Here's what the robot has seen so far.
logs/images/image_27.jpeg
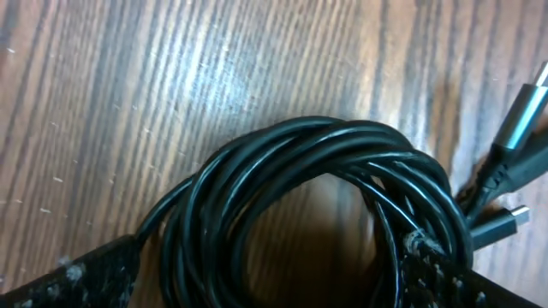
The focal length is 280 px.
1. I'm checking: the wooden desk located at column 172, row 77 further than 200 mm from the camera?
nope
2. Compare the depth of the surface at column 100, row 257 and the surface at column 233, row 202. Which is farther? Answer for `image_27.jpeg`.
the surface at column 233, row 202
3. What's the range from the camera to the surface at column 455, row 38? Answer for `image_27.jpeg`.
approximately 107 mm
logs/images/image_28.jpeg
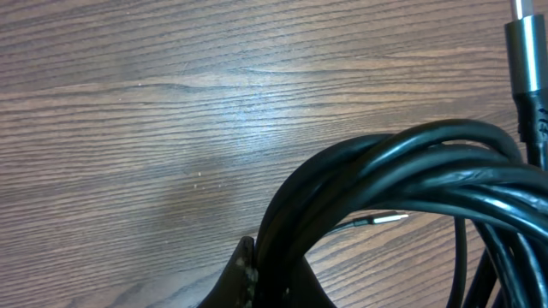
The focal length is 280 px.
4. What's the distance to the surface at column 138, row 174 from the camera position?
approximately 226 mm
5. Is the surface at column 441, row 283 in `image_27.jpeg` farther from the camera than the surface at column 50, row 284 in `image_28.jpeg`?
nope
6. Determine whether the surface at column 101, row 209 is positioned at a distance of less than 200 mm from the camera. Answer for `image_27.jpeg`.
yep
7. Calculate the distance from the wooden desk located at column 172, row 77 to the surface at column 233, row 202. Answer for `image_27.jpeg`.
approximately 52 mm
